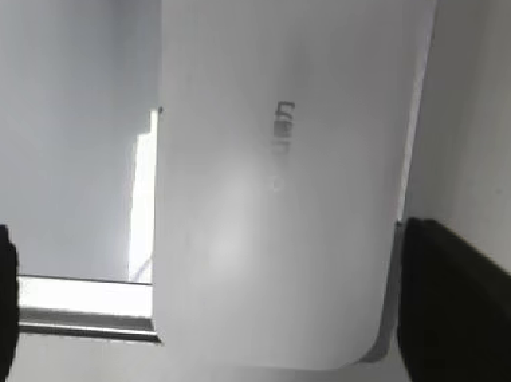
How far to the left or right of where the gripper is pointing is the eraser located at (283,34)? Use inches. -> right by 0.8 inches
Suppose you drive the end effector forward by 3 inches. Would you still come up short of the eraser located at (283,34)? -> no
